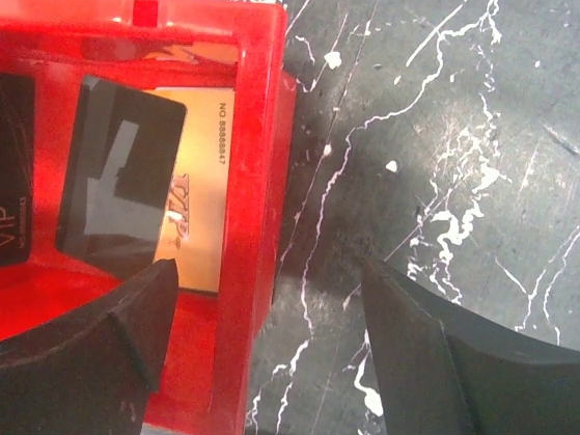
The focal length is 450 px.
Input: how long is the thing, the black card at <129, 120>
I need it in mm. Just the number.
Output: 84
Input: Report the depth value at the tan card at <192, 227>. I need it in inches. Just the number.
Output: 7.7
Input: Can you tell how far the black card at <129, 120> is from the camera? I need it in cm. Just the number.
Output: 19.6
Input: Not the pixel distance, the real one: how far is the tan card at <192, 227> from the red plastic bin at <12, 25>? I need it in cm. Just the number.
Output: 10.0
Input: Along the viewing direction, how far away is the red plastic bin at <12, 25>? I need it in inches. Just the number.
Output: 4.8
